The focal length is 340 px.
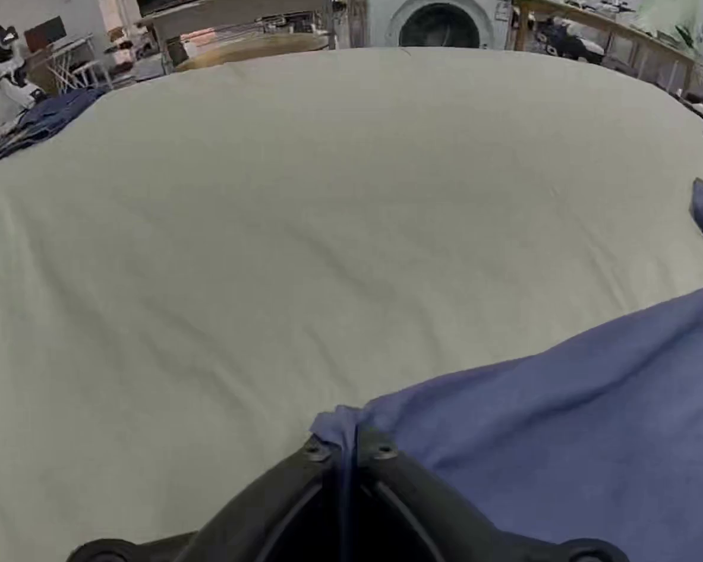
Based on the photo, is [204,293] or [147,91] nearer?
[204,293]

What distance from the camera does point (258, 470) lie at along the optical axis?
13.2 centimetres

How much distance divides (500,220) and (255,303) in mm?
181

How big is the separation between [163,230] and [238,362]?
5.58 inches

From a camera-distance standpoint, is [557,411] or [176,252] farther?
[176,252]

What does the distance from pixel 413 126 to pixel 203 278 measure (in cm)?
27.1

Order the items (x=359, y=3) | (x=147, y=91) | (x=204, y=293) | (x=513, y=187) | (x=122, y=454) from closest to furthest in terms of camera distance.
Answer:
(x=122, y=454) < (x=204, y=293) < (x=513, y=187) < (x=147, y=91) < (x=359, y=3)

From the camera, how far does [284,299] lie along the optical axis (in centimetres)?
19.2

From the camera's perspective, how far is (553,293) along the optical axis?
18.9cm

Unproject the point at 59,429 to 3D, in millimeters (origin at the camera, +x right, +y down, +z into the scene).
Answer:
(-167, 86, 134)

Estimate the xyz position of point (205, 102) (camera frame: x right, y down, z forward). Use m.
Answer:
(-0.221, -0.273, 0.438)

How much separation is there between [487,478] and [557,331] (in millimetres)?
92

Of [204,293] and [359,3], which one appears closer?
[204,293]

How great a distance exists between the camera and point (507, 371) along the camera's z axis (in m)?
0.16

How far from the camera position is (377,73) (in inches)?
19.43

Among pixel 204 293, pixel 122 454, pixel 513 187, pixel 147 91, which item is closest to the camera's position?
pixel 122 454

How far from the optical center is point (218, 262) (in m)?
0.21

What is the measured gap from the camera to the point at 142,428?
0.14 metres

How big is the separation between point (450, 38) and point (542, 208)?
127.9 cm

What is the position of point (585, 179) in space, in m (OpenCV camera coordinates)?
(0.235, -0.102, 0.279)

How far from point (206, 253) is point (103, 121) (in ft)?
1.61

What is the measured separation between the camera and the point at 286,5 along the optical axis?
993 millimetres

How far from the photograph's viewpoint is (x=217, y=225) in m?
0.24
